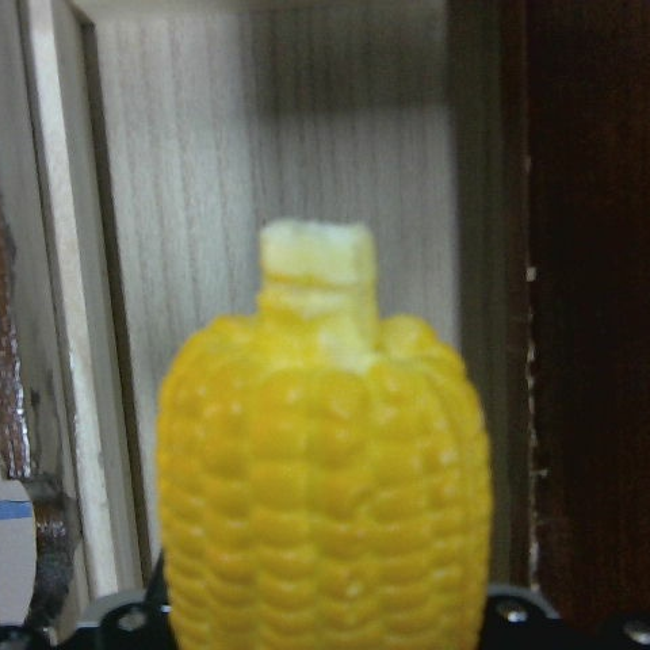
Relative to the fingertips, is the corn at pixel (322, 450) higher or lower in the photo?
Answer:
higher
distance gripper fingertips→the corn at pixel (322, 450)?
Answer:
around 73 millimeters
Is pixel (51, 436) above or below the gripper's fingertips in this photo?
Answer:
above
